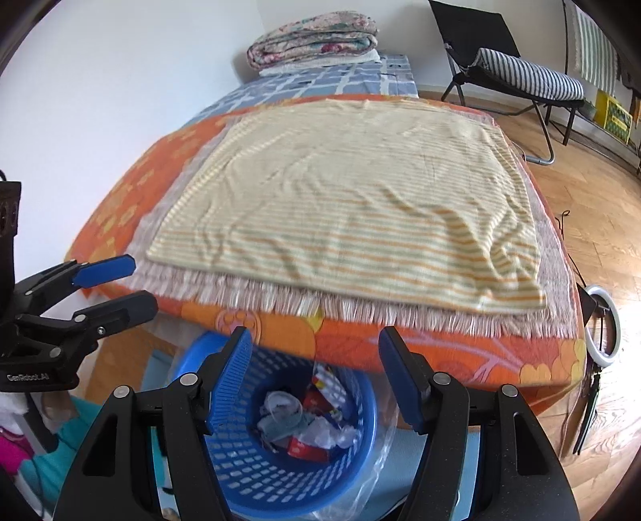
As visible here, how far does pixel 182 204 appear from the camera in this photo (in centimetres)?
35.5

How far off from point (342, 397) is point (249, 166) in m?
0.416

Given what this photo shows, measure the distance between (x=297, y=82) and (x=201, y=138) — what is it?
550mm

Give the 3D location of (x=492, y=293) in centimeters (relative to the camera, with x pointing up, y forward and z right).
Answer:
(-2.5, 18.9, 16.7)

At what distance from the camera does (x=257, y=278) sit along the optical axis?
0.820 ft

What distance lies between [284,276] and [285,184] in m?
0.147

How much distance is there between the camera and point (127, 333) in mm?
619

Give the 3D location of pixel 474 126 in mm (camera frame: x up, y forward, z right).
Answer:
(282, 360, 321)

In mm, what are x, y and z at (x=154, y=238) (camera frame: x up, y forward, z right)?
(45, 329, -254)

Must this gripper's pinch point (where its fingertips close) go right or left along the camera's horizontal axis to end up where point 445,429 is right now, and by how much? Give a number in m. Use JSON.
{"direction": "right", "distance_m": 0.034}

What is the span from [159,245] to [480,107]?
182.6 cm

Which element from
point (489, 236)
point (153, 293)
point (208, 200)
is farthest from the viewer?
point (208, 200)

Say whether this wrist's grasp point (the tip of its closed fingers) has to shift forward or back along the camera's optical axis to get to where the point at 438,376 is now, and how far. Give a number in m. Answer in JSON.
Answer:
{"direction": "back", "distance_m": 0.058}

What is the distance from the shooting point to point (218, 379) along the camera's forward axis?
0.075 metres

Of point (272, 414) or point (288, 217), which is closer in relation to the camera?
point (288, 217)

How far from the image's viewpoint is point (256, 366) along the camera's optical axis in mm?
389

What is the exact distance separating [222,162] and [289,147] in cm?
13.2

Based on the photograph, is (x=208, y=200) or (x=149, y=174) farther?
(x=149, y=174)

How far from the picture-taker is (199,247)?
0.963 ft

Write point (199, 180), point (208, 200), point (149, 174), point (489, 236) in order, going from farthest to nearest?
point (149, 174) → point (199, 180) → point (208, 200) → point (489, 236)

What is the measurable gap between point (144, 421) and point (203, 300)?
0.683ft

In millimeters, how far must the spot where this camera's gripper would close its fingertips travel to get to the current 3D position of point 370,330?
90

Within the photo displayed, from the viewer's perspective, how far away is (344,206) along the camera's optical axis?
279mm

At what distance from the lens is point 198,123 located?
71.0 centimetres

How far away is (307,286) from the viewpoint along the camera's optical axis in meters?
0.231

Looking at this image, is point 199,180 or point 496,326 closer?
point 496,326

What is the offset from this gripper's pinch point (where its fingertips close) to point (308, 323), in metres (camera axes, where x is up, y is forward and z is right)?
(-0.014, 0.089, -0.008)
